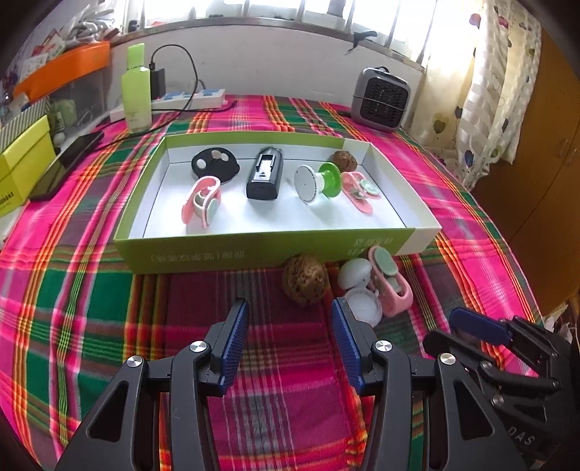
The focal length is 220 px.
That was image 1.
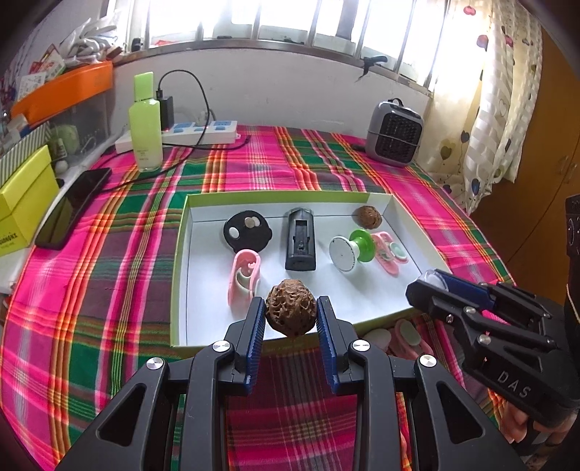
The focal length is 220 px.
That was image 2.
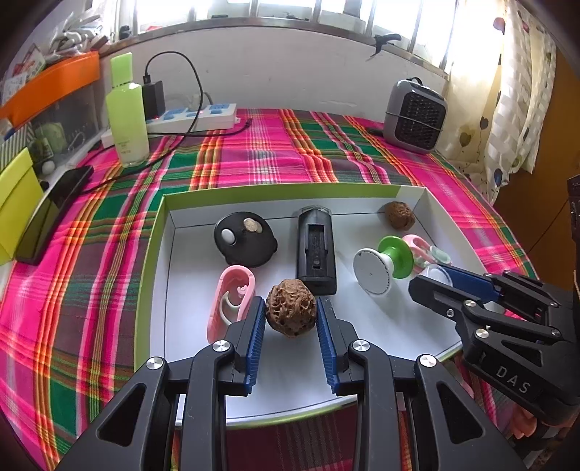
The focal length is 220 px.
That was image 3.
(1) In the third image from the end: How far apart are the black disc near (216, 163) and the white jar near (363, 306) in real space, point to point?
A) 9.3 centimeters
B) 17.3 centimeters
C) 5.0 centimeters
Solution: B) 17.3 centimeters
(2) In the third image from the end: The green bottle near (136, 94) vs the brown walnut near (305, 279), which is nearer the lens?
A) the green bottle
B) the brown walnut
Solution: B) the brown walnut
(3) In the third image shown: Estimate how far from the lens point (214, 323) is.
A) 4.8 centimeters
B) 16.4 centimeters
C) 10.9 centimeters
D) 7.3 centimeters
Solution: C) 10.9 centimeters
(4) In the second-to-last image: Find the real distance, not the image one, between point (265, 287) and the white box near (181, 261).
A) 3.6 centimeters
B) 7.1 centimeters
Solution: B) 7.1 centimeters
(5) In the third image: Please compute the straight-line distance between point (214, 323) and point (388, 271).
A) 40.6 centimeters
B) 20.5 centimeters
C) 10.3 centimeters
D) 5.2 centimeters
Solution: C) 10.3 centimeters
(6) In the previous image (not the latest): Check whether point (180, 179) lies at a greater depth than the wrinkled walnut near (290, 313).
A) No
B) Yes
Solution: B) Yes
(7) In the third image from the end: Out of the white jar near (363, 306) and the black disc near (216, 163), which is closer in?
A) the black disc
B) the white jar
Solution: B) the white jar
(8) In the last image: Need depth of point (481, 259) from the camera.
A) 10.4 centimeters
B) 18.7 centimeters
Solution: B) 18.7 centimeters
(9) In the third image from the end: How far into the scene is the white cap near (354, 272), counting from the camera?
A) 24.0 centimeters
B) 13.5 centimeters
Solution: B) 13.5 centimeters
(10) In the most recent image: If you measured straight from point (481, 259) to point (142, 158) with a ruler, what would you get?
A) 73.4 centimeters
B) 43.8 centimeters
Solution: B) 43.8 centimeters
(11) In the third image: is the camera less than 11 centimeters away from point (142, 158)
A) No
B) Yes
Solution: A) No
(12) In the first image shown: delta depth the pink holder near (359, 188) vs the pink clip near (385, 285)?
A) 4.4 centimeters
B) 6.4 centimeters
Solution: B) 6.4 centimeters
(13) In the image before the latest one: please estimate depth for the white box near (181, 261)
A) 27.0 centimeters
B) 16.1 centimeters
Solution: B) 16.1 centimeters
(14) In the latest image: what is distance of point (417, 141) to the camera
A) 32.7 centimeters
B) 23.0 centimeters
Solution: A) 32.7 centimeters
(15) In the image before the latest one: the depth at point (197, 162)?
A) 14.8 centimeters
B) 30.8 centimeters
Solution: B) 30.8 centimeters
